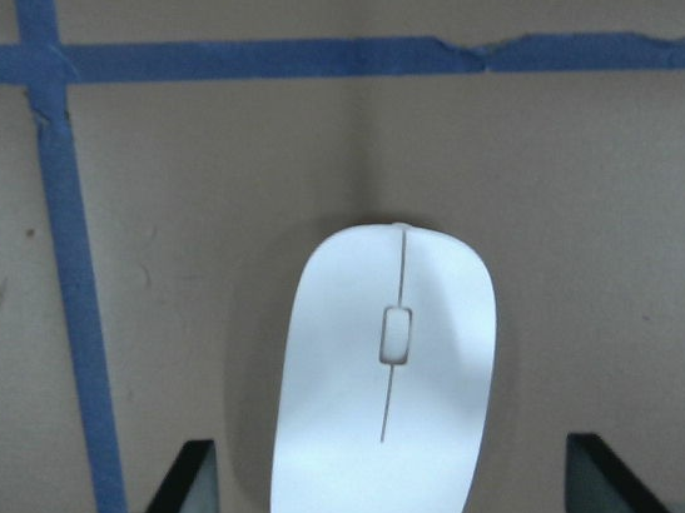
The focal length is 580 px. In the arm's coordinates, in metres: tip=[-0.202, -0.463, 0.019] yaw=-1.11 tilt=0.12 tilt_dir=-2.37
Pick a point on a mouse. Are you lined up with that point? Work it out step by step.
Mouse: at (386, 378)
Going straight down, the gripper lands at: (385, 438)
Offset right in the image ~ 0.001 m
Offset up in the image ~ 0.020 m
Image right, in the arm's axes = (cos(yaw), sin(yaw)) = (cos(-1.11), sin(-1.11)) = (0.445, -0.896)
Image up, in the arm's axes = (-sin(yaw), cos(yaw)) = (0.896, 0.445)
Move = offset right * image right + offset up * image up = 0.001 * (0.445, -0.896) + 0.020 * (0.896, 0.445) = (0.018, 0.008) m
New position = tip + move = (-0.202, -0.463) + (0.018, 0.008) = (-0.184, -0.455) m
Distance to move = sqrt(0.018**2 + 0.008**2) = 0.01970 m
Lined up (within 0.02 m)? 0.01970 < 0.02, so yes
